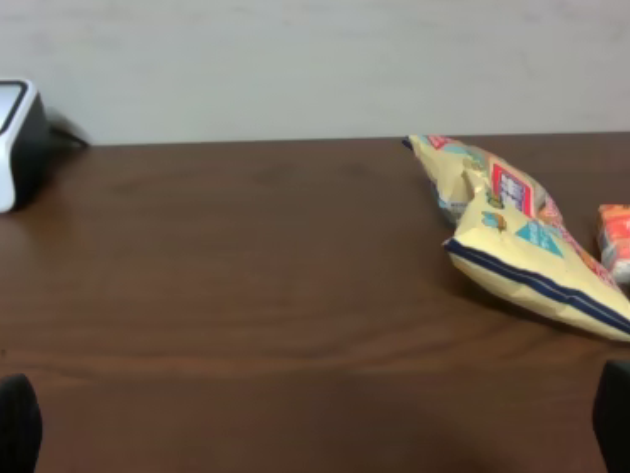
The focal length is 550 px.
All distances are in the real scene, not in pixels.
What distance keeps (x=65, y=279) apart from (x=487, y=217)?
11.58 inches

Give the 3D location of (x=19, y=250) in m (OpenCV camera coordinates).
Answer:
(-0.232, 0.011, 0.424)

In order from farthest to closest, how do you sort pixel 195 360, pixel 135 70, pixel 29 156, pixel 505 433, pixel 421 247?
pixel 135 70, pixel 29 156, pixel 421 247, pixel 195 360, pixel 505 433

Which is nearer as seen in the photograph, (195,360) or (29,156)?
(195,360)

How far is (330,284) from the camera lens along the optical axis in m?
0.39

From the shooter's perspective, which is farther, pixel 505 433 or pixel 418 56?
pixel 418 56

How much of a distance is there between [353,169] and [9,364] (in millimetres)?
347

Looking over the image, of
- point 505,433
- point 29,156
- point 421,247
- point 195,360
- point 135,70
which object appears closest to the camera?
point 505,433

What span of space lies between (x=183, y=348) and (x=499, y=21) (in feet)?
1.50

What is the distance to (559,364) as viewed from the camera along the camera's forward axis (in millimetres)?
326

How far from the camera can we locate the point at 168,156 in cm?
57.4

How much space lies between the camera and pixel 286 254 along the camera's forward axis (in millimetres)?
423

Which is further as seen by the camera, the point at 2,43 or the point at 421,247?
the point at 2,43

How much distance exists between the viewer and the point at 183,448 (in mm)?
277

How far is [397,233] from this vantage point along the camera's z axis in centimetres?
44.7

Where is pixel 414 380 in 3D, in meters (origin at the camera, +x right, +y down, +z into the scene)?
(0.056, 0.082, 0.315)

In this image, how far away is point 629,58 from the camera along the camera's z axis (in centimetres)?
59.5

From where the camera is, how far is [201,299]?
376mm

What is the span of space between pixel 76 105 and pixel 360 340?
1.360 ft

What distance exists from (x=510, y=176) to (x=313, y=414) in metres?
0.24

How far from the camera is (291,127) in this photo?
0.60 metres

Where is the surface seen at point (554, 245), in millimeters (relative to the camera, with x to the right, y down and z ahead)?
(145, 5, 335)

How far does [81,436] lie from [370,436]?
0.15 meters
